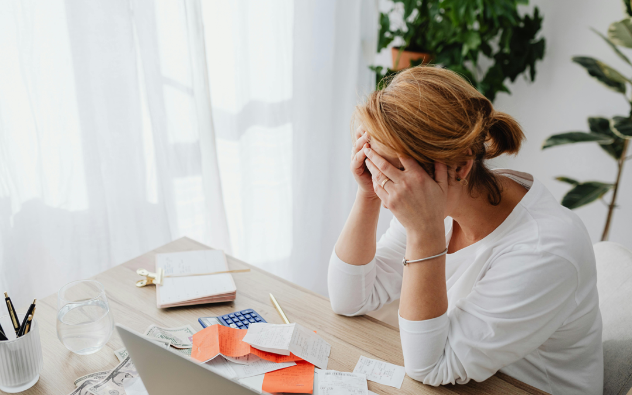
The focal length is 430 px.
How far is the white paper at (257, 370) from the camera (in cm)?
84.9
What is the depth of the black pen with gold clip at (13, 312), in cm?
80.1
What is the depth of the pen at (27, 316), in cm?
79.9
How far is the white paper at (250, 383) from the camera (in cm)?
81.5
